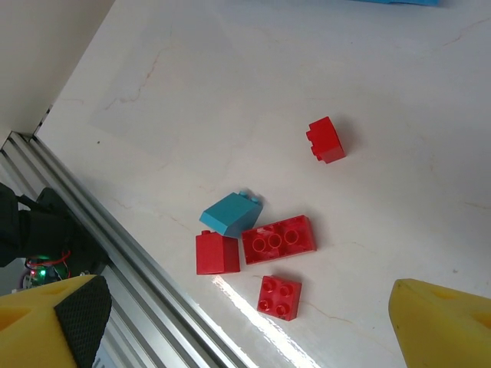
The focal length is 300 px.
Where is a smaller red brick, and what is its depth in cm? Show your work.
Pixel: (217, 251)
Edge pixels: (197, 252), (238, 251)
Size in the image = √((238 - 197)² + (252 - 251)²) = 41 px
Real size ≈ 4.1 cm
Distance from the camera = focal length × real size / size in the image = 300 × 4.1 / 41 = 30.0 cm
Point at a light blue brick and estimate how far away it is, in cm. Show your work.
Pixel: (234, 215)
Edge pixels: (215, 204), (254, 224)
Size in the image = √((254 - 215)² + (224 - 204)²) = 44 px
Real size ≈ 4.5 cm
Distance from the camera = focal length × real size / size in the image = 300 × 4.5 / 44 = 30.7 cm
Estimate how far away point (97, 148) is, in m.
0.462
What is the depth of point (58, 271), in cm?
41.3
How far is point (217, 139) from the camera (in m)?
0.360
